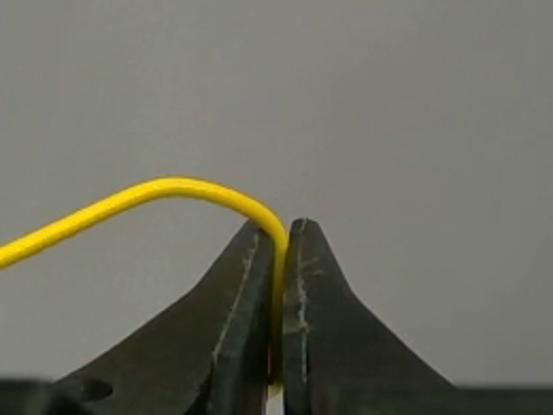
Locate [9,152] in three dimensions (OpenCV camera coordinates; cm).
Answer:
(-12.8, -2.7, 40.4)

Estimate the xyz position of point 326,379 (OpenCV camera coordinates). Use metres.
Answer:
(0.005, 0.016, 0.079)

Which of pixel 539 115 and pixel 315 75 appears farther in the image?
pixel 315 75

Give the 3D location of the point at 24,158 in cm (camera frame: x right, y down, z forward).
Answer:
(-11.8, -2.4, 39.7)

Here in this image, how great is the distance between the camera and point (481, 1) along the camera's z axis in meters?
0.217

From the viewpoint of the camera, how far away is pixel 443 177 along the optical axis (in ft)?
0.810

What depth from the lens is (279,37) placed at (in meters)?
0.269

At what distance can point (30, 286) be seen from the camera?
438 millimetres

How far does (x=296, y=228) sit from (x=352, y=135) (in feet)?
0.436

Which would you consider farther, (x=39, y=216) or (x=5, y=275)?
(x=5, y=275)

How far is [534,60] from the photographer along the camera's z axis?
213mm

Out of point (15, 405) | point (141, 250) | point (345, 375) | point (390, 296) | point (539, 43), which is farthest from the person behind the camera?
point (141, 250)

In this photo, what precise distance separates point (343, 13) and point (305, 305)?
16.4cm

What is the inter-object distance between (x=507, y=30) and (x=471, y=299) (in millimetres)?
85

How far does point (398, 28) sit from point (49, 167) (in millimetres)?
207

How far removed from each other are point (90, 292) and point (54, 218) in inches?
1.54

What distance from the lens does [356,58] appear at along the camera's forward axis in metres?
0.251

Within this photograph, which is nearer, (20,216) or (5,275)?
(20,216)

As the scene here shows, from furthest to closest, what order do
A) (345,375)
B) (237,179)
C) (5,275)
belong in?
(5,275)
(237,179)
(345,375)

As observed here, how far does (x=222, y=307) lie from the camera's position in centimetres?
10.0

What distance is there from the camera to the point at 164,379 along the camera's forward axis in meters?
0.079

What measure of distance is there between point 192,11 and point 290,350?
0.219m

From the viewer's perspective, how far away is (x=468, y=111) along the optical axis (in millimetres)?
232
